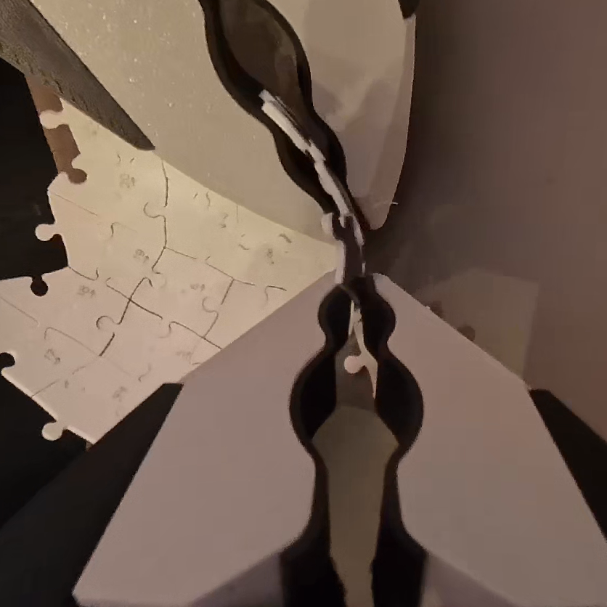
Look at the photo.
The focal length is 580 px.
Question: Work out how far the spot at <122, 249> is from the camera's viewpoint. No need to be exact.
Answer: Approximately 20 centimetres.

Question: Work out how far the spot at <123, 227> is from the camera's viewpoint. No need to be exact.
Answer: Approximately 20 centimetres.

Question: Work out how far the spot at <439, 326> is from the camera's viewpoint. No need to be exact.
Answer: Approximately 11 centimetres.

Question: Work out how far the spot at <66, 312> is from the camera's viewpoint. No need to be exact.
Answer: Approximately 20 centimetres.

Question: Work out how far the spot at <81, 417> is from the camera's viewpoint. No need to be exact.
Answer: Approximately 19 centimetres.

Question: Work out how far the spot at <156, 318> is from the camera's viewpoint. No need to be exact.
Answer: Approximately 20 centimetres.

